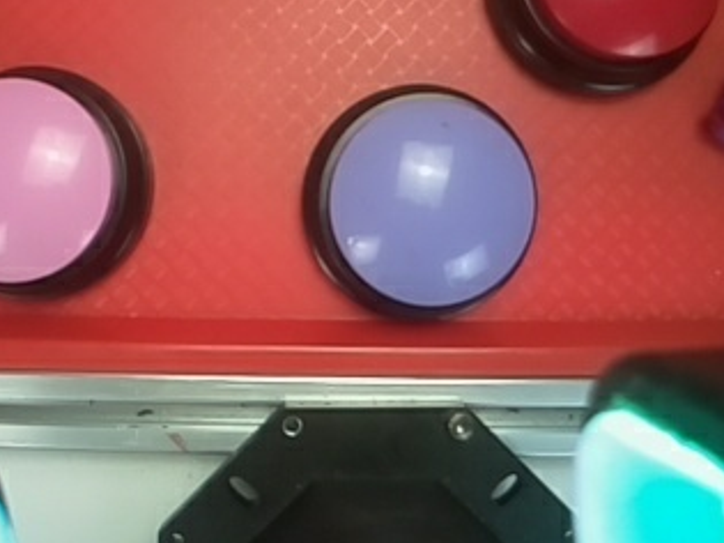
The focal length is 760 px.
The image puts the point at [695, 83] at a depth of 29.4 centimeters.
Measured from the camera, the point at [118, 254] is 27.1 centimeters away.
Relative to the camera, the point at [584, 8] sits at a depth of 25.5 centimeters.
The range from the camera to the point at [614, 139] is 29.2 centimeters.
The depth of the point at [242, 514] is 26.5 centimeters.
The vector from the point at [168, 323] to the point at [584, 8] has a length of 18.5 centimeters.
